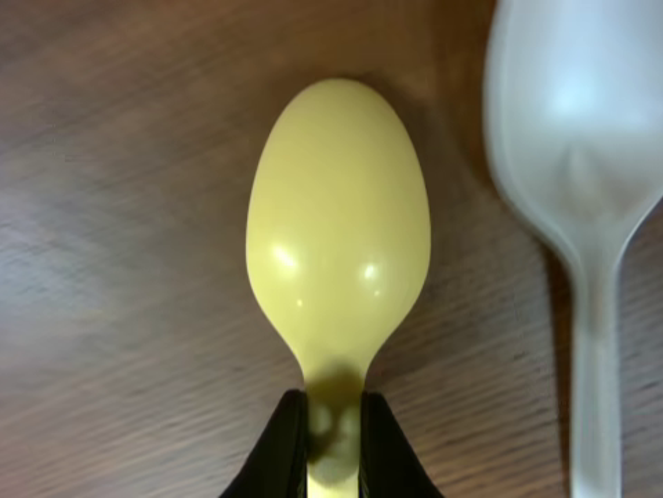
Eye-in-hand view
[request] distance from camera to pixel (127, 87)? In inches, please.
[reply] 3.5 in.
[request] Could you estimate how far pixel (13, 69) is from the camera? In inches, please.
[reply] 3.5 in.
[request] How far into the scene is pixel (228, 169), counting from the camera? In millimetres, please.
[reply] 93 mm.
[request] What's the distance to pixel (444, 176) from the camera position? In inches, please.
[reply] 3.6 in.
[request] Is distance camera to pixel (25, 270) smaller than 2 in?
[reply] Nope.
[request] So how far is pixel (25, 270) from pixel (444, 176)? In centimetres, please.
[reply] 9.4 cm.
